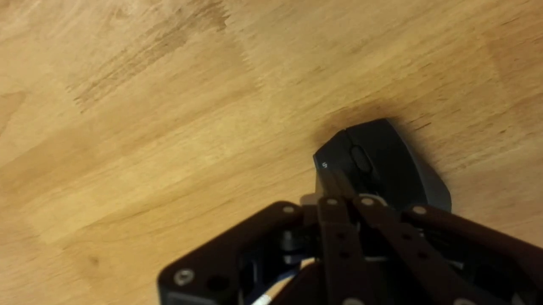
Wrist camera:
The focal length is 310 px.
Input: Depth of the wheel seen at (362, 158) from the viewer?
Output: 7.6 in.
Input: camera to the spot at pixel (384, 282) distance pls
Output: 3.4 in.
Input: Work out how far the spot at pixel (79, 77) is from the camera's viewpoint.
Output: 9.1 in.
